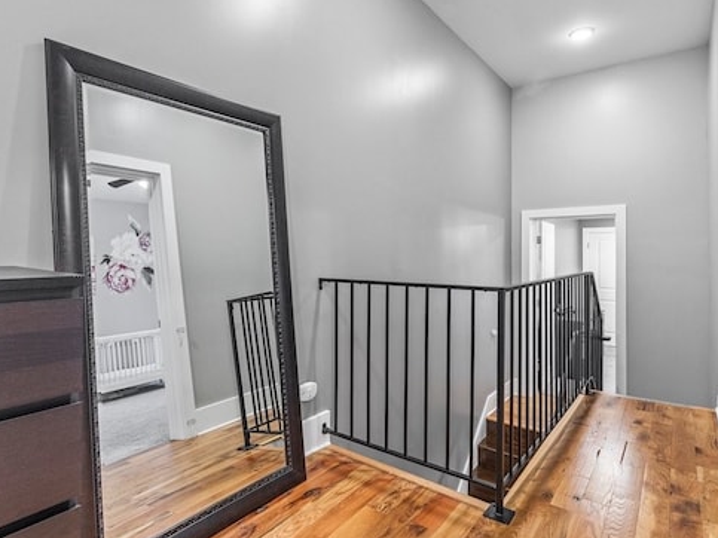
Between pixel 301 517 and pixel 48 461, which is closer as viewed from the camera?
pixel 48 461

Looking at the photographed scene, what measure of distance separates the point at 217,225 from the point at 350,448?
54.7 inches

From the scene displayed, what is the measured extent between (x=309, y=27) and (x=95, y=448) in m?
1.94

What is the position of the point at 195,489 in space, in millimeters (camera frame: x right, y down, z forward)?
(-546, 734, 1568)

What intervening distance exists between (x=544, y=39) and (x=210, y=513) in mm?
3857

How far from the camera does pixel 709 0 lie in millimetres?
2982

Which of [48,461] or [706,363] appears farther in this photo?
[706,363]

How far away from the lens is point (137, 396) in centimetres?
145

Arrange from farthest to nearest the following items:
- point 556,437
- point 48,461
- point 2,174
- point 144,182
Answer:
point 556,437 > point 144,182 > point 2,174 > point 48,461

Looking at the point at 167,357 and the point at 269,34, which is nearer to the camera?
the point at 167,357

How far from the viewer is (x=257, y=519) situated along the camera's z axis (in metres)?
1.66

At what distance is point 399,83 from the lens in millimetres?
2841

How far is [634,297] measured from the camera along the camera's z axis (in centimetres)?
405

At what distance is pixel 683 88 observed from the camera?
374 centimetres

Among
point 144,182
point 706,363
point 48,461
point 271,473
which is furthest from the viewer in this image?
point 706,363

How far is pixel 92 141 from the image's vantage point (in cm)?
135

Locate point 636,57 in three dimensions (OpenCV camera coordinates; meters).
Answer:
(2.40, -1.83, 3.87)

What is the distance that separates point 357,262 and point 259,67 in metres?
1.08

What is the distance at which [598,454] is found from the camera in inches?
91.0

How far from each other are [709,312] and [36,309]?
4306 millimetres

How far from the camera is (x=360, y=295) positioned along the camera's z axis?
8.13ft

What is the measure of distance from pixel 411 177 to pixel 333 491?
1909 mm

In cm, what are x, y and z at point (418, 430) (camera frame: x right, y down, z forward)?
(38, 103, 300)
